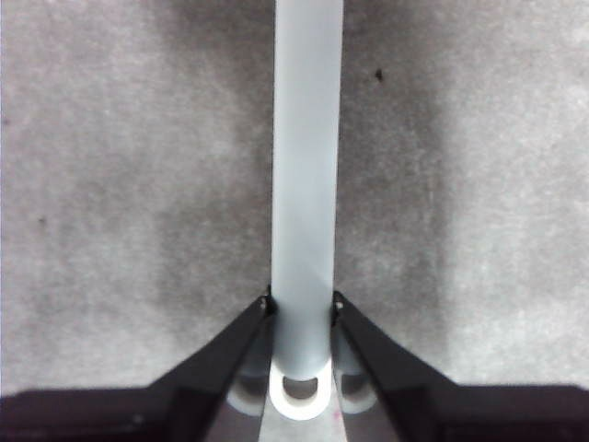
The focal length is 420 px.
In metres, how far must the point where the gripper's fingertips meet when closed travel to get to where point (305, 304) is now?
0.017

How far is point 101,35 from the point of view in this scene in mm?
134

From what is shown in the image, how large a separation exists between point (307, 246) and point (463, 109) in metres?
0.071

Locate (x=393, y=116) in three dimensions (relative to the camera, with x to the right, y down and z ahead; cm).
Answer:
(3.0, -3.4, 13.6)

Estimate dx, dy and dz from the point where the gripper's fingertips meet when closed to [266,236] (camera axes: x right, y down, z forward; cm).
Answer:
(-1.1, -2.2, 0.2)

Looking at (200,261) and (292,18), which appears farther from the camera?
(200,261)

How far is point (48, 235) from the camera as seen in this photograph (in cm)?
13.2

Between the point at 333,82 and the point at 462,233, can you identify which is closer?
the point at 333,82

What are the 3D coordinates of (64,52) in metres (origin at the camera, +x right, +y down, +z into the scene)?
(-0.075, -0.054, 0.134)

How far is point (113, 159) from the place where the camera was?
0.134 metres

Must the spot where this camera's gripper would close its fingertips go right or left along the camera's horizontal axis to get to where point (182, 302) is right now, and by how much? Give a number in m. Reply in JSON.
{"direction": "left", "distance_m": 0.038}

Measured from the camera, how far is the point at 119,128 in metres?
0.134

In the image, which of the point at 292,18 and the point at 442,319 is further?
the point at 442,319

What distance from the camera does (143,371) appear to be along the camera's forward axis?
0.435ft

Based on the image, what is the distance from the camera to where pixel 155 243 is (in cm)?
13.4

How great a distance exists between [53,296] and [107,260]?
2.0cm

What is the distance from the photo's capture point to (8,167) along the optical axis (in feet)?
0.435

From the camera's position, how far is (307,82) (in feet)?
0.365

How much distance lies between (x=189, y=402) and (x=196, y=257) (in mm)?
75

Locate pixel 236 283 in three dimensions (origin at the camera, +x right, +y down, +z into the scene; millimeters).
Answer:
(-21, 20, 134)

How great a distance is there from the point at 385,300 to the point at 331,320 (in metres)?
0.024

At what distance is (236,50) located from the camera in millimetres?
136

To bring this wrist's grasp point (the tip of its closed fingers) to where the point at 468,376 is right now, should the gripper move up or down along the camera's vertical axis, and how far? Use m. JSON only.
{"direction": "down", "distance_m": 0.023}

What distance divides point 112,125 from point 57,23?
3.7 centimetres
